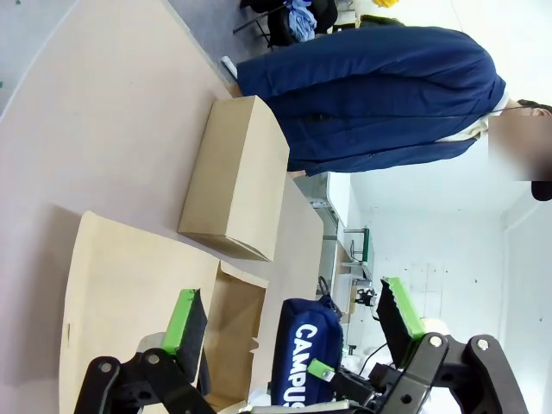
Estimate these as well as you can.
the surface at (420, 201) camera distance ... 3132 millimeters
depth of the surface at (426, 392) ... 73 millimeters
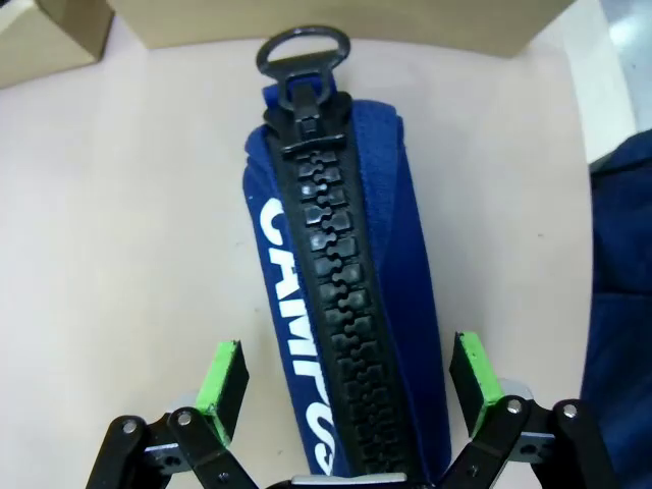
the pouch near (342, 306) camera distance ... 119 millimeters
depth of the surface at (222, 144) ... 196 millimeters
